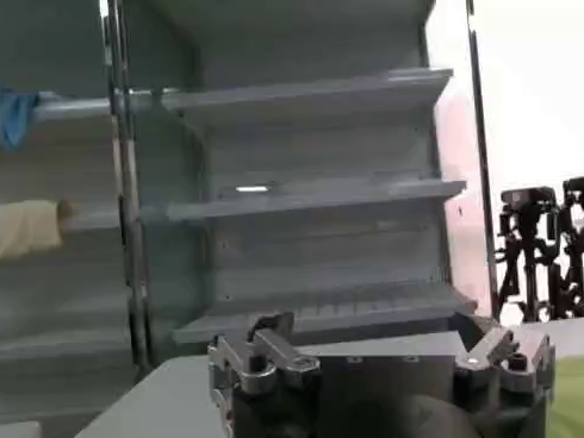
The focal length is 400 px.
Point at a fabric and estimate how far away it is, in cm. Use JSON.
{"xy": [23, 227], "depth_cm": 111.5}
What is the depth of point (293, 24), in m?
1.485
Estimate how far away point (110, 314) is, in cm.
139.5
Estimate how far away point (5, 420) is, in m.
1.418
